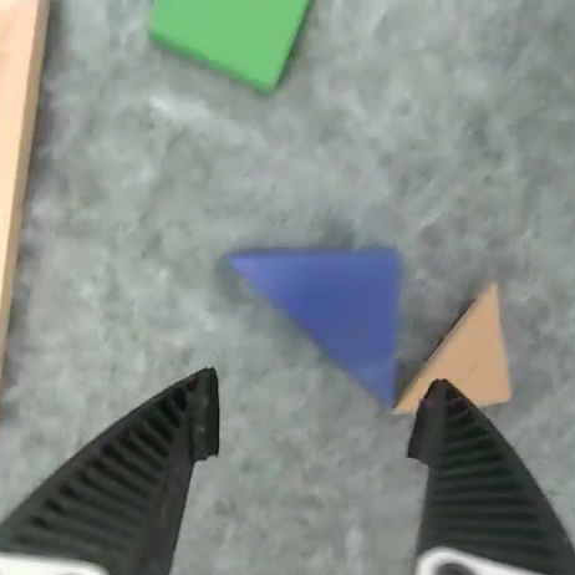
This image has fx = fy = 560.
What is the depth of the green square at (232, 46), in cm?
14.1
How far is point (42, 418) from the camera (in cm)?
16.5
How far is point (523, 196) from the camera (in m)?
0.17
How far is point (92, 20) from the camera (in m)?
0.14
